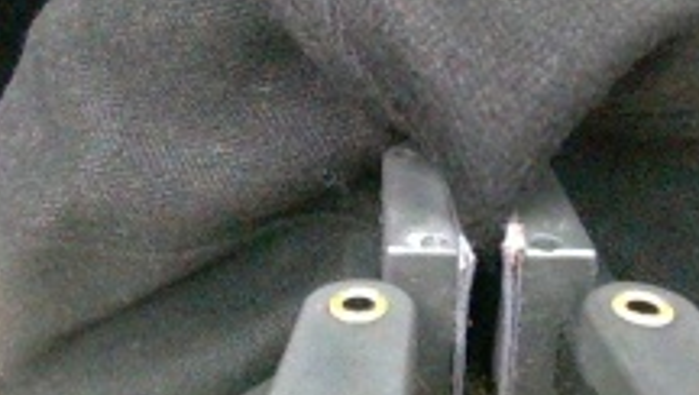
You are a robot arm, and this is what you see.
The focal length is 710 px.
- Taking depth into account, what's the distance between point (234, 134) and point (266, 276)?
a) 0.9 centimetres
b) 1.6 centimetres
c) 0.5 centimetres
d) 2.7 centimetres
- d
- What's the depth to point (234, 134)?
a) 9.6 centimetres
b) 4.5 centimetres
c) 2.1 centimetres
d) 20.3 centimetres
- a
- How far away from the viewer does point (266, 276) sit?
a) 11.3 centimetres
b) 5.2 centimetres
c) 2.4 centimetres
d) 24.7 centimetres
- a
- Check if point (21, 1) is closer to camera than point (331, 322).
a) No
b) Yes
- a
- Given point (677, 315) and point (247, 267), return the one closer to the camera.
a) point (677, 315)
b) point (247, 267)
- a
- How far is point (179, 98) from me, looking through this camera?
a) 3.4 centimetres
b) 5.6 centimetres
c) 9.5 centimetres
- c
